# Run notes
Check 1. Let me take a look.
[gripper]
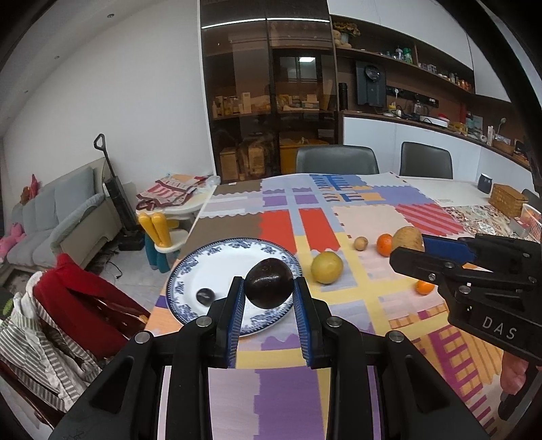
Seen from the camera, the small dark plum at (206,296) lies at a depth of 271mm.
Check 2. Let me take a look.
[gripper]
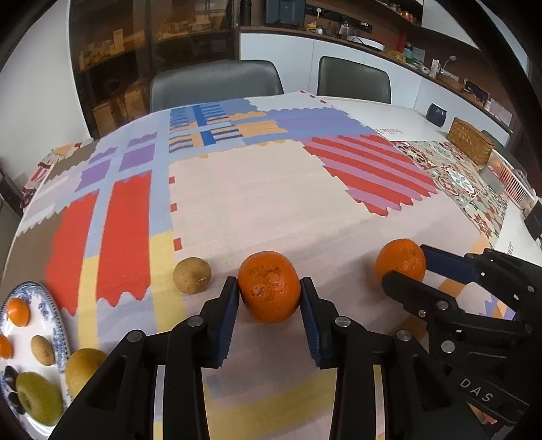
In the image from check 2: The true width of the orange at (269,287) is 31mm.
